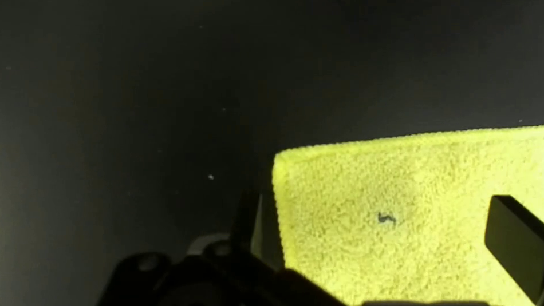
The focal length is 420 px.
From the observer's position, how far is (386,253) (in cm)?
18.2

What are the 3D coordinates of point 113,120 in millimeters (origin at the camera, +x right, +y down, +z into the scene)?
(-61, -13, 166)

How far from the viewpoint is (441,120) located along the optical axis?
7.29 inches

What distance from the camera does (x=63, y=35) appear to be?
161 mm

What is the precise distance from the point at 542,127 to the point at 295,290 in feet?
0.532

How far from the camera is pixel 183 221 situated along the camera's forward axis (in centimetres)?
17.2

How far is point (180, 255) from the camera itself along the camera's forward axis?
17.3cm

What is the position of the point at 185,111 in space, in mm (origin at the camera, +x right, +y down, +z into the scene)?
(-34, -17, 169)

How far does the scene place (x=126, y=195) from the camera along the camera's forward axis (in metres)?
0.168

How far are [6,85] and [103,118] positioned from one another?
35 mm

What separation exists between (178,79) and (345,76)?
0.225 ft

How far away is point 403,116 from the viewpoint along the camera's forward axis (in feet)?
0.599

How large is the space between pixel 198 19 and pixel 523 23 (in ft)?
0.477

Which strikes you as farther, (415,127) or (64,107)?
(415,127)

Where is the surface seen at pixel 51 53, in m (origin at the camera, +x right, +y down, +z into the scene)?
(-0.081, -0.037, 0.161)

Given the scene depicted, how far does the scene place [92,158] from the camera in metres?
0.166

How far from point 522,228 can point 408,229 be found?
0.059 metres

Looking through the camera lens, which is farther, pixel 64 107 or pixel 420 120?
pixel 420 120

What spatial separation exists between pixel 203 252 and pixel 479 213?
132mm

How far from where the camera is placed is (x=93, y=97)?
16.4cm
